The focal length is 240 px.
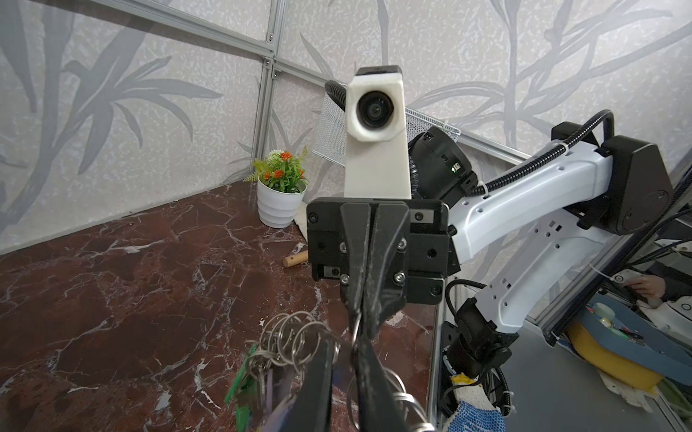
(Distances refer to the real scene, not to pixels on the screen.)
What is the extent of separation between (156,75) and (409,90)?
0.594 metres

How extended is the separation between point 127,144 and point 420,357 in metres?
0.744

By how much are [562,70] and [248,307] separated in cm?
79.8

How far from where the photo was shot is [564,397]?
1.669 feet

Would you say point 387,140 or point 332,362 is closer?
point 332,362

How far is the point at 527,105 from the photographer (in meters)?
0.566

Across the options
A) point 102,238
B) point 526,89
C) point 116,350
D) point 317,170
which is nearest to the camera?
point 116,350

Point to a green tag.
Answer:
(243, 415)

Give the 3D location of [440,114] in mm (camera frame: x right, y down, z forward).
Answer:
(253, -248, 641)

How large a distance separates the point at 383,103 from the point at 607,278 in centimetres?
75.6

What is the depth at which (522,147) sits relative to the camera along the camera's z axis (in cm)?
59.4

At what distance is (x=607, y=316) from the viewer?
656 millimetres

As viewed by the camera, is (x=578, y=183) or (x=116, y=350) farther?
(x=116, y=350)

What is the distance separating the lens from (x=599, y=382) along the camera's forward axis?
1.892 ft

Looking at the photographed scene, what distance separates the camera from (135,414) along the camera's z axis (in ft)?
0.957

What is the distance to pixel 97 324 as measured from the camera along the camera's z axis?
35.6cm

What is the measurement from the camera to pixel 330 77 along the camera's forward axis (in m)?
0.714

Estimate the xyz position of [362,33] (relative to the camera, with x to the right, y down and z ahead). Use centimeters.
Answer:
(4.7, -45.8, 65.5)
